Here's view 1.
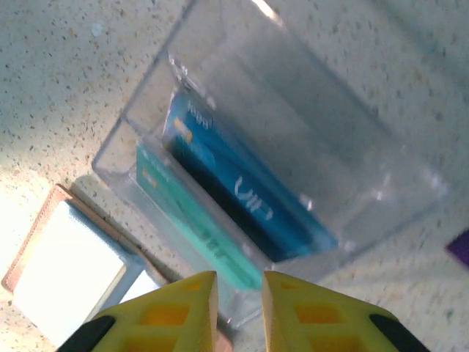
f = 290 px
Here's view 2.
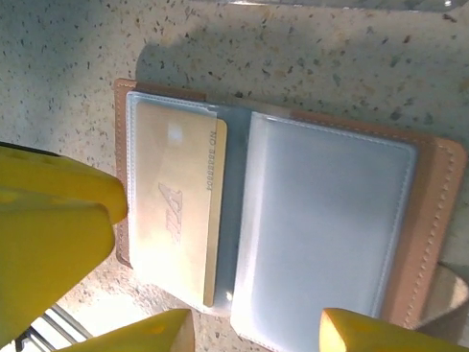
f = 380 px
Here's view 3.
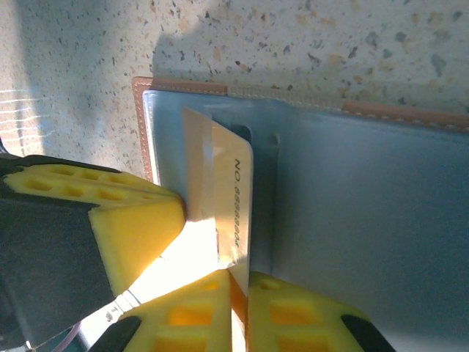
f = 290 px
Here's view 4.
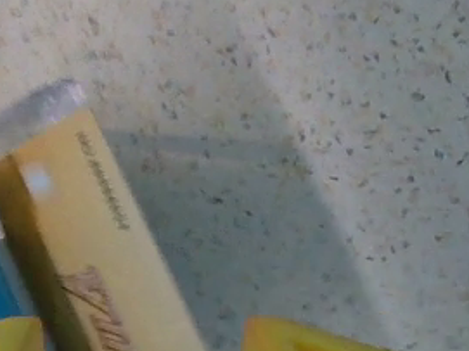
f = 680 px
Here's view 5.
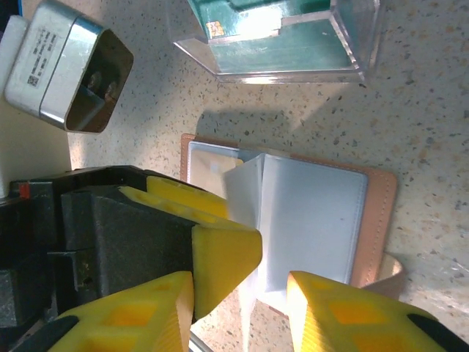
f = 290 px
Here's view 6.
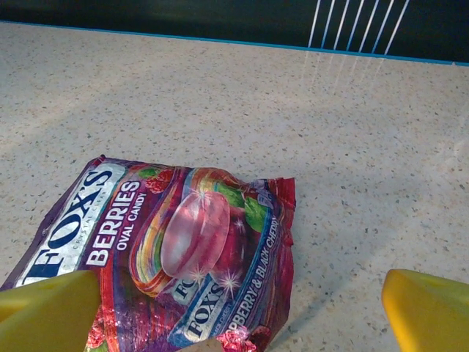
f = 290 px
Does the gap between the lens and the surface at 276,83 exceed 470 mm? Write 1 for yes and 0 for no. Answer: 0
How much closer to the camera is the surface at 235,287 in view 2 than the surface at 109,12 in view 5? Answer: 143 mm
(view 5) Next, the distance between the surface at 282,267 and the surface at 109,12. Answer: roughly 309 mm
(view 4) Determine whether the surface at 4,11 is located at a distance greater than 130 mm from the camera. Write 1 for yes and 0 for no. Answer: 1
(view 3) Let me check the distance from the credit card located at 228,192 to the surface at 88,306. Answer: roughly 65 mm
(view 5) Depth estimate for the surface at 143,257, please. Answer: roughly 98 mm
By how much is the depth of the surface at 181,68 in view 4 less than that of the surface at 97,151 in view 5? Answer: 138 mm
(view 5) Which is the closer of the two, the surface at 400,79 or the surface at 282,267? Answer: the surface at 400,79
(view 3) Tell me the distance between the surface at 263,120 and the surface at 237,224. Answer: roughly 33 mm
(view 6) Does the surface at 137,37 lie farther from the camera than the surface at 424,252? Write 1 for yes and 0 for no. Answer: 1
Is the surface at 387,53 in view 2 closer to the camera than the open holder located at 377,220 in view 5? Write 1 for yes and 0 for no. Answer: 1
